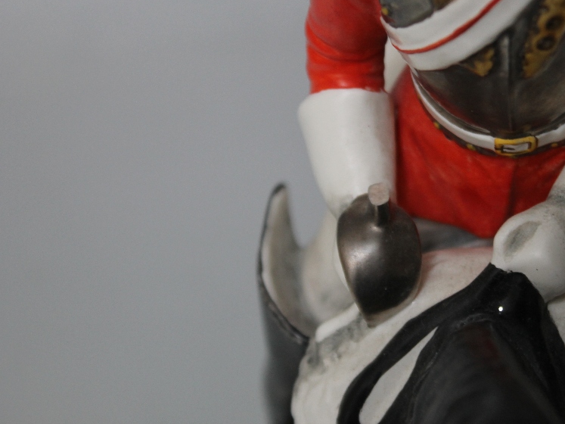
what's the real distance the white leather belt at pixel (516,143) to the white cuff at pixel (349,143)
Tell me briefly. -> Approximately 2.3cm.
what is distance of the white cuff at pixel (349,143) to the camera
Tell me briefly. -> About 19.0cm.
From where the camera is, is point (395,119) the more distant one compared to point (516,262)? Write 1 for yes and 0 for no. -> 1
